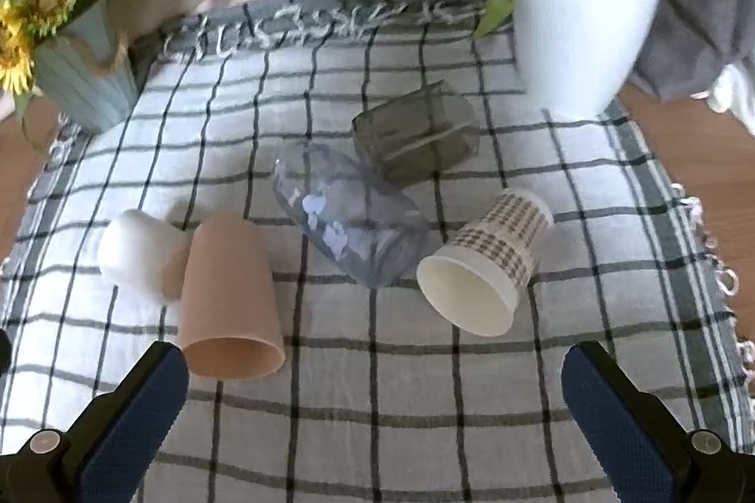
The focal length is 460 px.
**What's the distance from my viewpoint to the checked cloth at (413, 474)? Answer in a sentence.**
I'd estimate 258 millimetres.

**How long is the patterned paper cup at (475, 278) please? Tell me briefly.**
around 102 millimetres

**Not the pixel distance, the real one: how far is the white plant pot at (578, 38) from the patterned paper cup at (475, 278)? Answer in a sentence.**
My estimate is 227 millimetres.

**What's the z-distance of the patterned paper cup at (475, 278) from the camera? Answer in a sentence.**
Its depth is about 267 millimetres.

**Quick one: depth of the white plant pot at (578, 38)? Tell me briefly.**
Looks like 335 millimetres.

